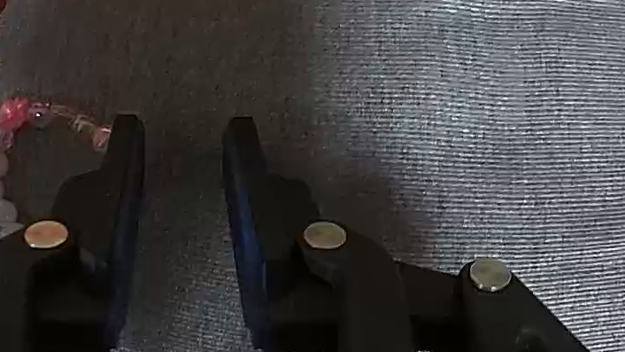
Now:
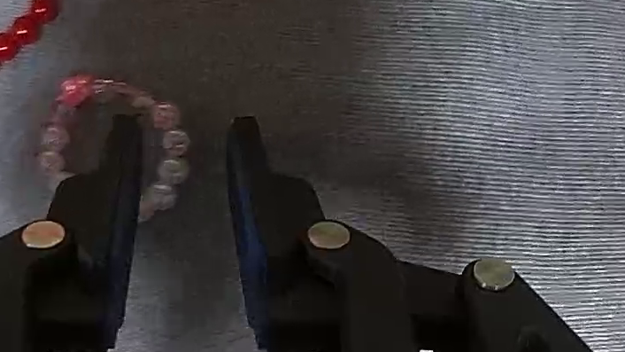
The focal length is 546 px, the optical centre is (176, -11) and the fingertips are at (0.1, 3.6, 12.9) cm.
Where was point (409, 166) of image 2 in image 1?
[366, 186]
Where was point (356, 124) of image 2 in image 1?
[308, 144]
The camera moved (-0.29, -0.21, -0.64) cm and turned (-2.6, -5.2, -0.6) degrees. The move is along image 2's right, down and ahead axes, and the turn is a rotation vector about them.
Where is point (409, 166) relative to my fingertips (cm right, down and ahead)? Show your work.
Same point in image 1: (366, 186)
Lens distortion: too large to triangulate
Estimated depth ≈ 12.4 cm
Right of the camera ≈ 5.9 cm
Down from the camera ≈ 4.5 cm
Offset = (right, down, depth) - fingertips = (5.9, 4.5, 12.4) - (0.1, 3.6, 12.9) = (5.8, 0.9, -0.5) cm
If I closed now, would that point be between the fingertips? no
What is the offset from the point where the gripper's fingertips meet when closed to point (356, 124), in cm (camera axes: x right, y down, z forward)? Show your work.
Same point in image 1: (308, 144)
Lens distortion: too large to triangulate
Estimated depth ≈ 13.3 cm
Right of the camera ≈ 4.7 cm
Down from the camera ≈ 3.5 cm
Offset = (right, down, depth) - fingertips = (4.7, 3.5, 13.3) - (0.1, 3.6, 12.9) = (4.6, -0.1, 0.4) cm
If I closed now, would that point be between the fingertips? maybe
